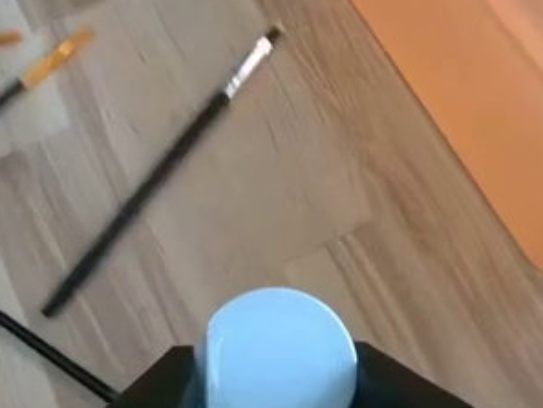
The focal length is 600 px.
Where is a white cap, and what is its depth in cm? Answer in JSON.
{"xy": [275, 352], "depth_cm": 9.4}
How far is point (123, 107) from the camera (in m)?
0.231
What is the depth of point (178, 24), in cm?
24.2
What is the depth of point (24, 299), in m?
0.208
